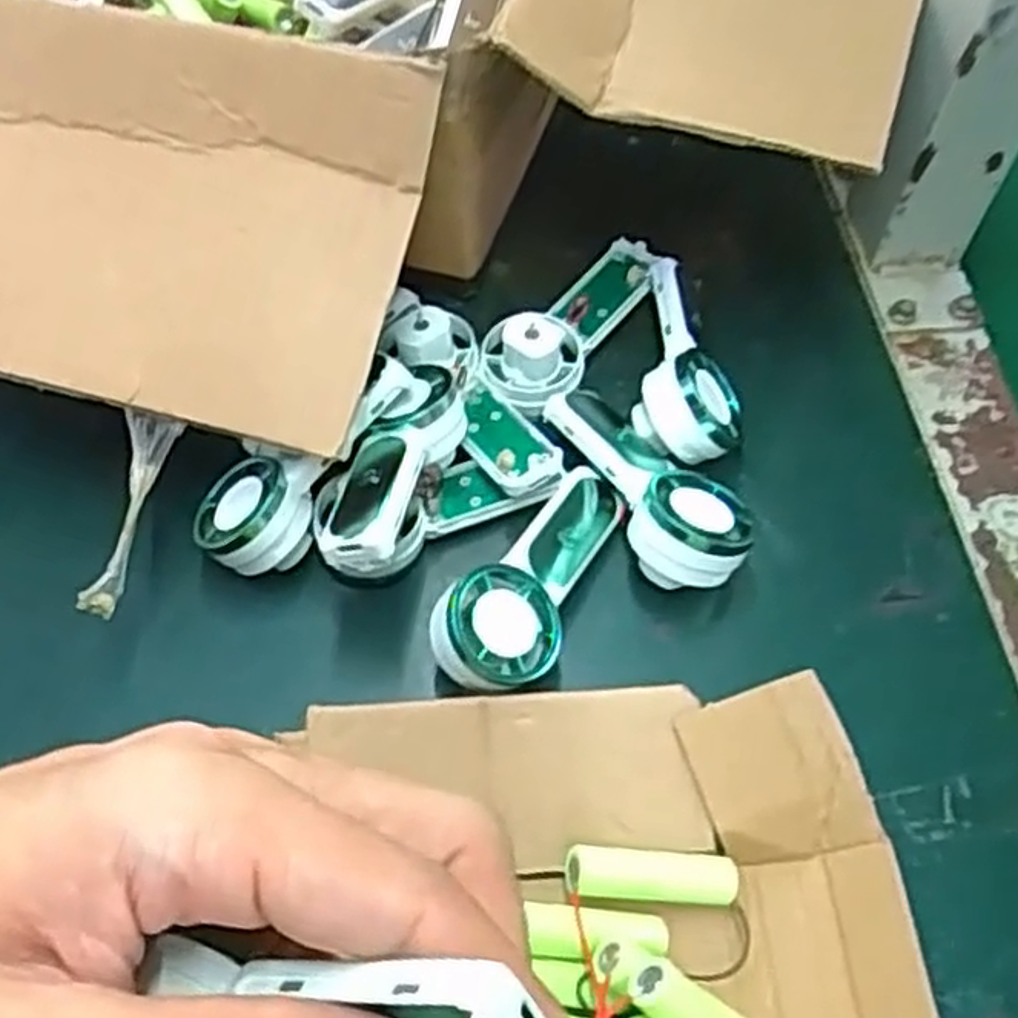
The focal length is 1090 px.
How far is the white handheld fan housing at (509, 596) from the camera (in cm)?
36.9
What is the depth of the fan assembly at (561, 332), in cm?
42.9
